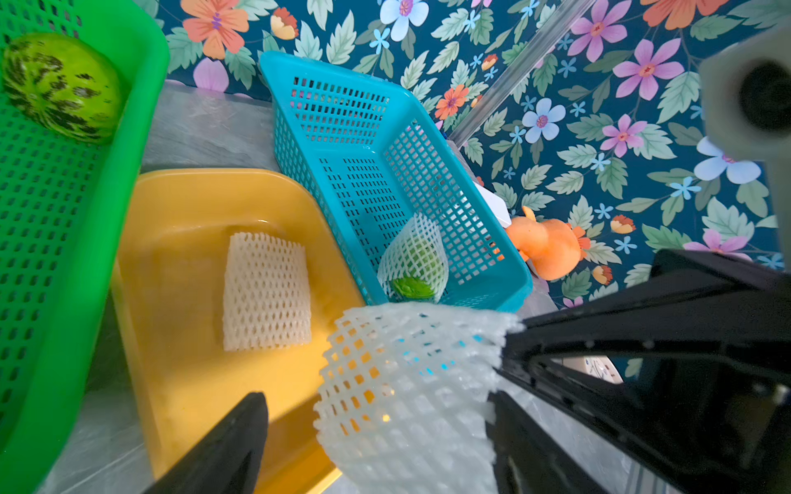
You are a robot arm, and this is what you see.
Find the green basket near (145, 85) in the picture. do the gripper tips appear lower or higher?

lower

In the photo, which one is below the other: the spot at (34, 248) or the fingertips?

the fingertips

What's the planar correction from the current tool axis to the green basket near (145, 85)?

left: 17.7 cm / up: 9.7 cm

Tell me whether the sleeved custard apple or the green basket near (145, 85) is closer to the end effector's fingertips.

sleeved custard apple

